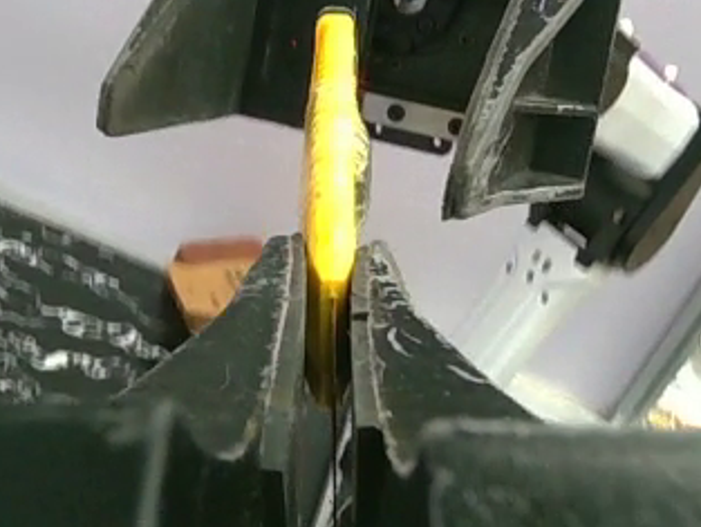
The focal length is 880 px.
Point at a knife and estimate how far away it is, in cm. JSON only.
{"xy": [334, 160], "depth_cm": 16.0}
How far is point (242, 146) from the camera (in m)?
0.973
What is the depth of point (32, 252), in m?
0.926
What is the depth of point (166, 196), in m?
1.018
